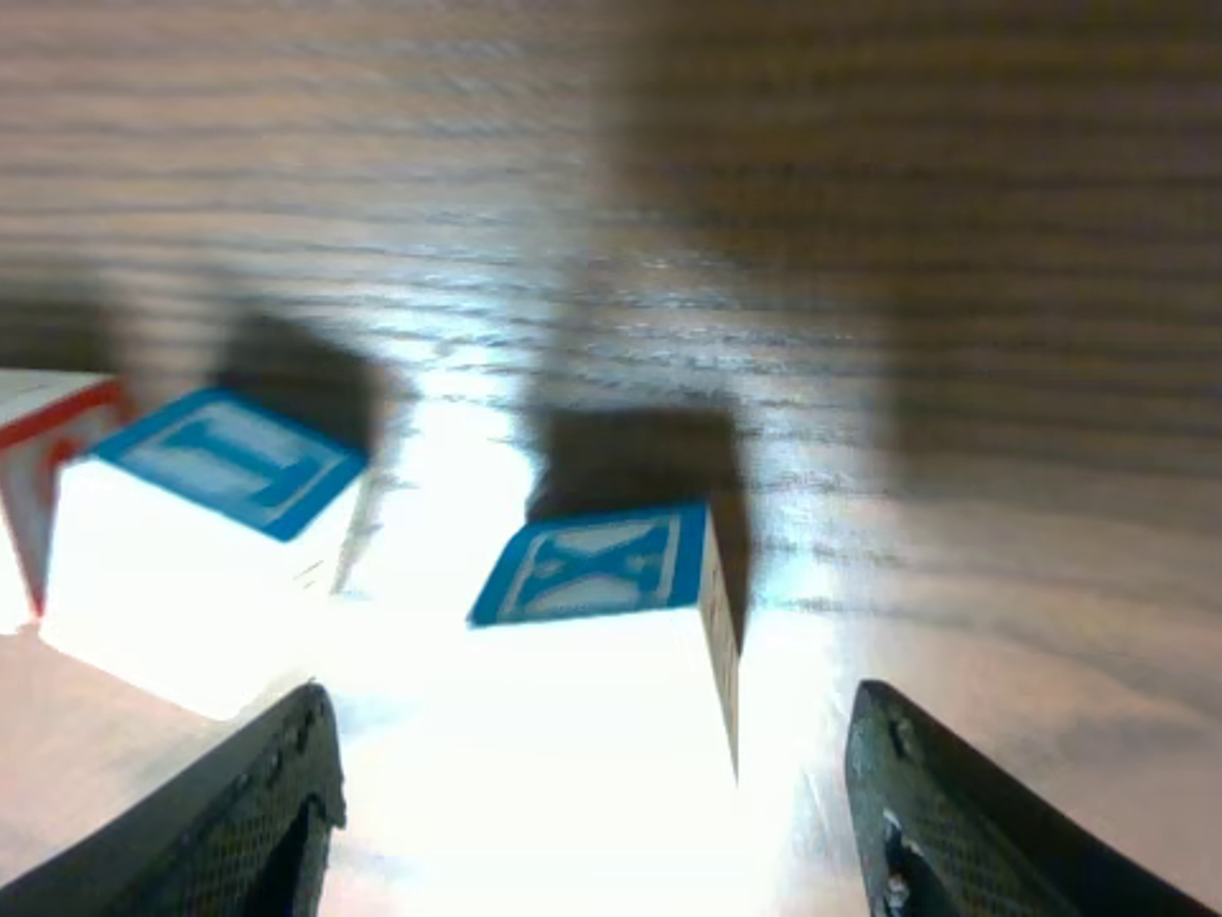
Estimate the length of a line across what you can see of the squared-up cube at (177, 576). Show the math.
Real size ≈ 4.3 cm
Edge pixels: (131, 680), (253, 406)
Size in the image = √((253 - 131)² + (680 - 406)²) = 300 px
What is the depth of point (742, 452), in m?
0.118
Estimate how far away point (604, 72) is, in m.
0.102
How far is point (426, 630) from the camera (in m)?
0.141
